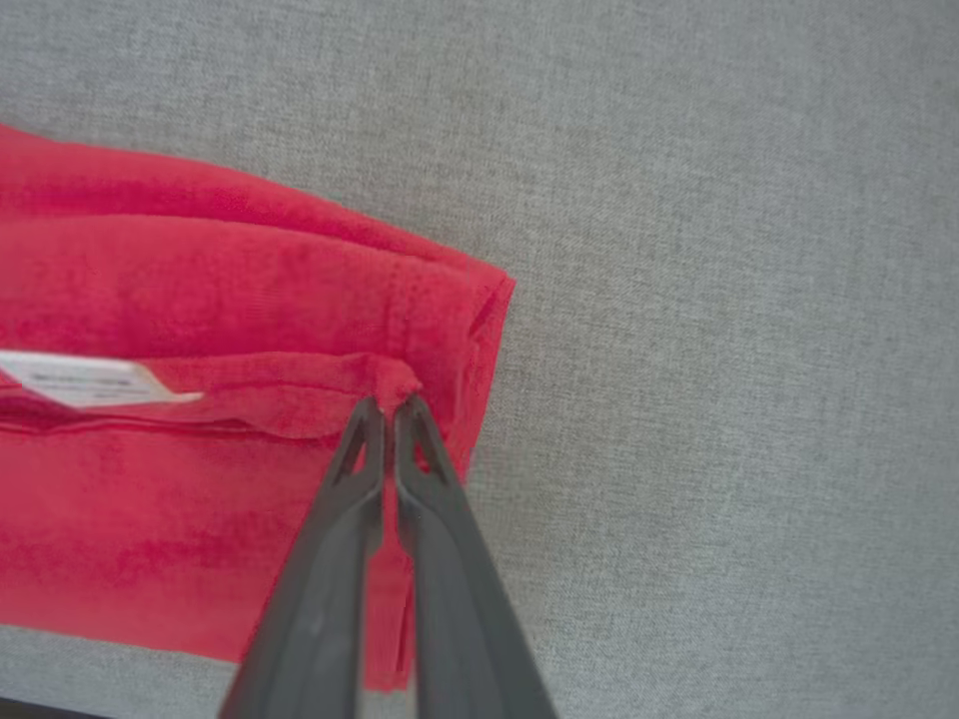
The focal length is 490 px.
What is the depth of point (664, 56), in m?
0.139
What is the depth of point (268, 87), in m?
0.128
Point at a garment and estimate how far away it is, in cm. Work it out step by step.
Pixel: (8, 507)
Opposite edges: (27, 625), (145, 154)
Span in pixels = √((145 - 27)² + (625 - 154)²) = 486 px
Physical span ≈ 13.2 cm
Distance = focal length × physical span / span in pixels = 490 × 13.2 / 486 = 13.3 cm
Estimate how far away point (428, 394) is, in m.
0.126
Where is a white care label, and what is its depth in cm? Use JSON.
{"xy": [114, 380], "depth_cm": 12.1}
